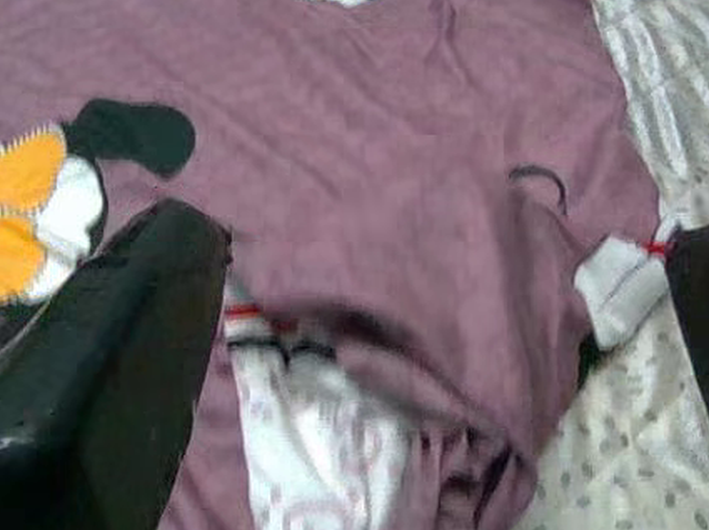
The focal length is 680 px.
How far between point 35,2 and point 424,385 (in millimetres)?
578

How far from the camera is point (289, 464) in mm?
300

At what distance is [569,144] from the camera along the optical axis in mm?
478

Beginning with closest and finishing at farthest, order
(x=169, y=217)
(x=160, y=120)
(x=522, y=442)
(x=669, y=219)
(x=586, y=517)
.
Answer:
1. (x=169, y=217)
2. (x=522, y=442)
3. (x=586, y=517)
4. (x=669, y=219)
5. (x=160, y=120)

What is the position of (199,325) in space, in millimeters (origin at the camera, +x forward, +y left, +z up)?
(91, 20, -8)

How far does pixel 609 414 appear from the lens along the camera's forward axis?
378mm

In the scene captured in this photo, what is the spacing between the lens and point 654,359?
15.76 inches

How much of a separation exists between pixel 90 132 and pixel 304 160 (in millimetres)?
162

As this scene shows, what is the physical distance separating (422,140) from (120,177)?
0.21 m

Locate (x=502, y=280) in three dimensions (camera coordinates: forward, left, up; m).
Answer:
(0.295, -0.065, -0.007)

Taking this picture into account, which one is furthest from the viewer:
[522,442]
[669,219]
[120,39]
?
[120,39]

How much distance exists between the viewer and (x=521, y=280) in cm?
31.7

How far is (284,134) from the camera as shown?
1.644 feet

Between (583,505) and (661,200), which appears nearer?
(583,505)

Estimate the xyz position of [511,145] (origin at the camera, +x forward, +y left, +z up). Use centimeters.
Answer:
(48.8, -11.5, 8.7)

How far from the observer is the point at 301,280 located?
0.28 metres

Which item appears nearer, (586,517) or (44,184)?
(586,517)

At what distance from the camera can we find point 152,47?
585 millimetres

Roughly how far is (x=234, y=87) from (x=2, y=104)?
178 mm

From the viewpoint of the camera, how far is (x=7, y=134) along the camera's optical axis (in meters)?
0.51

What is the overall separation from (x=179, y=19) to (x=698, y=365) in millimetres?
610

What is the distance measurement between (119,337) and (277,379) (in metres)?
0.27

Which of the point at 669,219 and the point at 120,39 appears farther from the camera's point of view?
the point at 120,39
